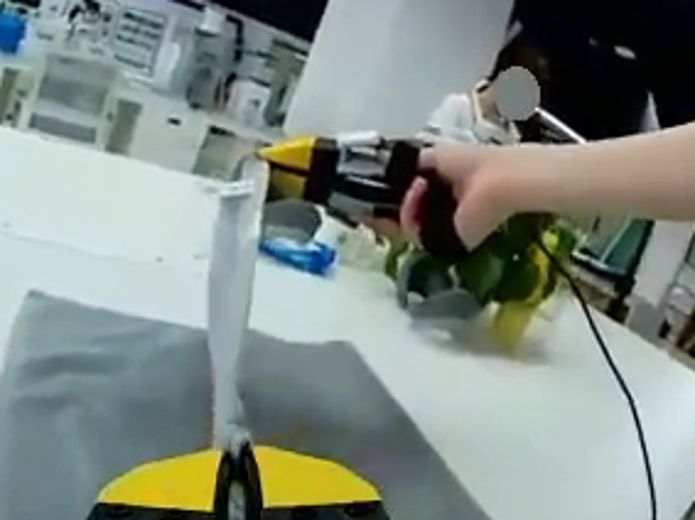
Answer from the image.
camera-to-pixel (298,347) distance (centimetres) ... 56.7
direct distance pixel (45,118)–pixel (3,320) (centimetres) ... 249.2
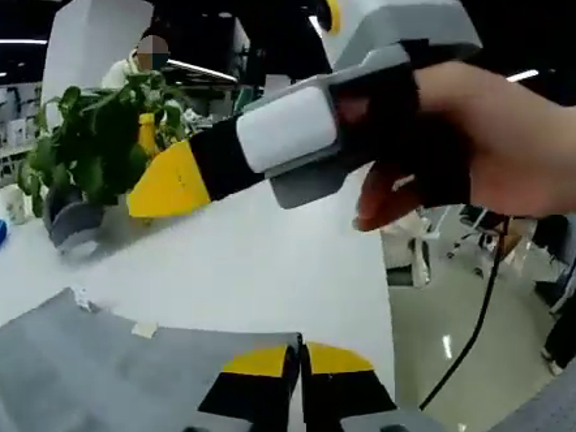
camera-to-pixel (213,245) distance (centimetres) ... 44.7
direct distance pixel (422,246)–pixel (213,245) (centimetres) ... 72.4
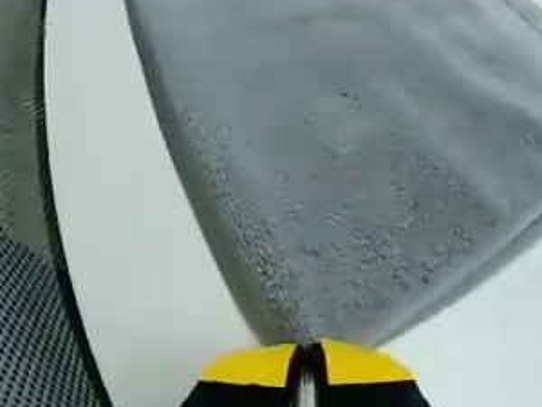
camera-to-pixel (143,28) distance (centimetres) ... 20.2
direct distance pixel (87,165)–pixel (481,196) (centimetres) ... 18.7
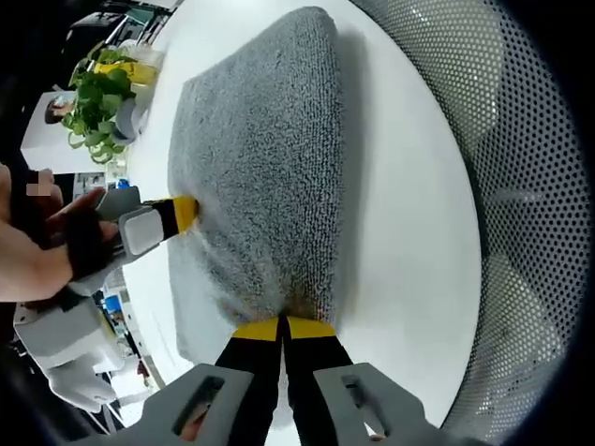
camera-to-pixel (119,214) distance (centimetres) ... 7.9
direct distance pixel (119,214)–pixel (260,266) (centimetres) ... 9.6
